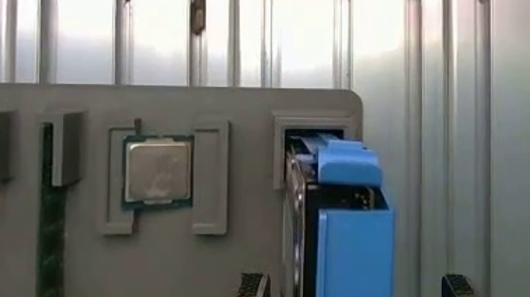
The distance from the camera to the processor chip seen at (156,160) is 28.3 cm.
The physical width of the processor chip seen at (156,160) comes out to 3.3 cm.
